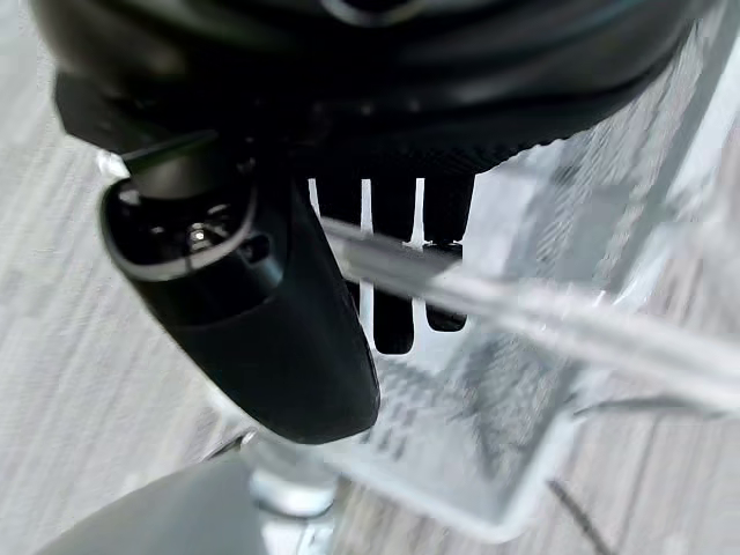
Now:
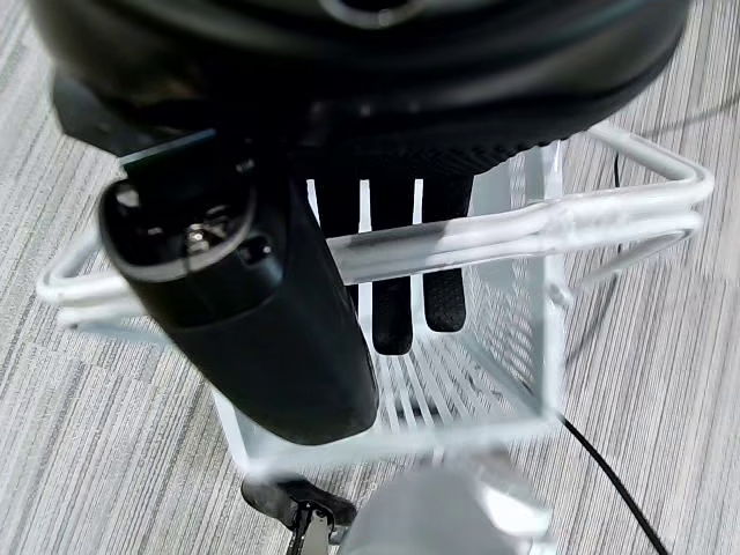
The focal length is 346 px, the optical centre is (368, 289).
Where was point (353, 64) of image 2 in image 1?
on the gripper
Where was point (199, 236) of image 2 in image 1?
on the gripper
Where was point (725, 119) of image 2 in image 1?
hidden
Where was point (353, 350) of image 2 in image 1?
on the gripper
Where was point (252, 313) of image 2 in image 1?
on the gripper
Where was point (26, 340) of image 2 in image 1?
out of view
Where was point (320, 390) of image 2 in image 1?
on the gripper
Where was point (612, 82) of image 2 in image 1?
on the gripper
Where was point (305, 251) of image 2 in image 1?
on the gripper
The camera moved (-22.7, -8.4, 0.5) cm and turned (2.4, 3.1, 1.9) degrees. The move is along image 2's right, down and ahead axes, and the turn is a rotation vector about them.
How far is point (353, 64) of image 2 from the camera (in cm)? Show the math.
In image 1: it moves with the camera, so can't triangulate
Depth ≈ 4.8 cm
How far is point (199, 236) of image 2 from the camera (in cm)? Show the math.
In image 1: it moves with the camera, so can't triangulate
Depth ≈ 5.4 cm
